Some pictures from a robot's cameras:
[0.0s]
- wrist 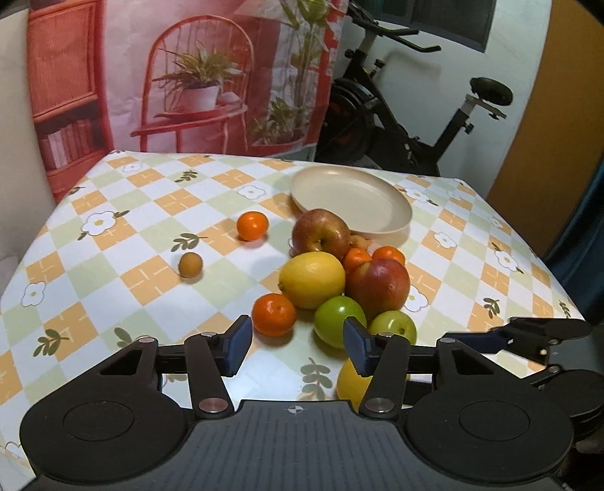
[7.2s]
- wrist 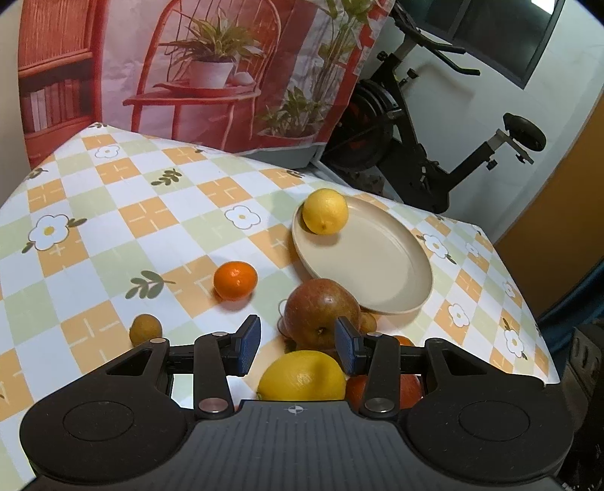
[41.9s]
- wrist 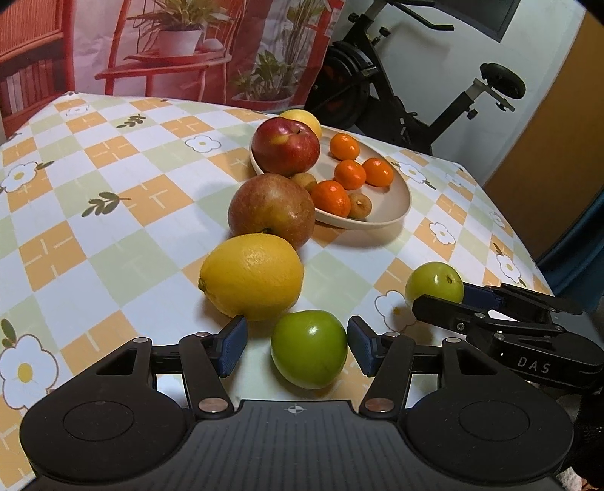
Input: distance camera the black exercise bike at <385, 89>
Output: 1043 millimetres or so.
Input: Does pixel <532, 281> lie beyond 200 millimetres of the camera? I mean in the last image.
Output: Yes
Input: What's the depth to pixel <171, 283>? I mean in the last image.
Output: 184 millimetres, roughly.
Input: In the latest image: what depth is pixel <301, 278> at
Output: Around 172 millimetres.
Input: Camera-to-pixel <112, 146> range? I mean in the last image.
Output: Maybe 258 millimetres.
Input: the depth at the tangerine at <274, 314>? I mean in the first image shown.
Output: Roughly 237 millimetres from the viewpoint.
